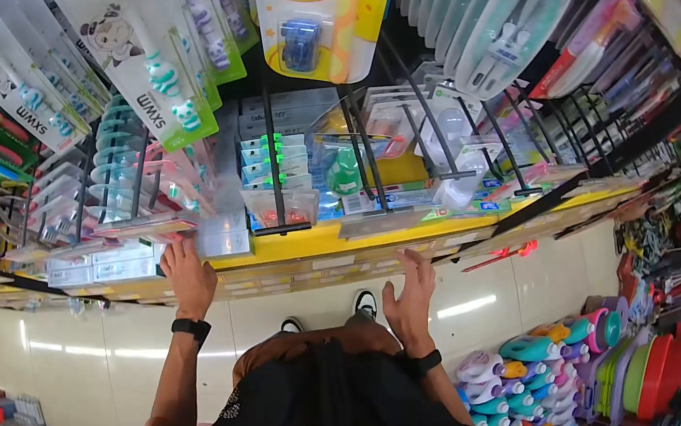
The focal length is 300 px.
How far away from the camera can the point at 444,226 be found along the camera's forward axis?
641 mm

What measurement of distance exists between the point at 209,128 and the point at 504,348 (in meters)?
1.622

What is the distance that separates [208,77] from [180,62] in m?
0.060

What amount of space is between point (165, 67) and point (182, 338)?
0.402m

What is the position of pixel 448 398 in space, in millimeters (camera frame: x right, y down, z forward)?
(178, 275, 369)

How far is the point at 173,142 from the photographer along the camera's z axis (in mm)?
207

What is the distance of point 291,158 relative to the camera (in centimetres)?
31.3

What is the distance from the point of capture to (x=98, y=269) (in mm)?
482

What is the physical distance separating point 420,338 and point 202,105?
0.428m

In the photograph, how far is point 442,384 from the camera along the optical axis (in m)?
0.382

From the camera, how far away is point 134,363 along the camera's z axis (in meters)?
1.108

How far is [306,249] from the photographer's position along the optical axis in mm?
612

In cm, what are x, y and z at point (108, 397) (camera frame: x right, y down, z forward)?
(-116.5, 97.2, 96.0)

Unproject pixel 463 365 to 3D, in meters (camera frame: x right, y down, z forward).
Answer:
(0.633, 0.724, 1.227)

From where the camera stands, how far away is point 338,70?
226 mm

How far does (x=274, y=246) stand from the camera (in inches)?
23.51

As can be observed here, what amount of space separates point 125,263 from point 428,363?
24.04 inches
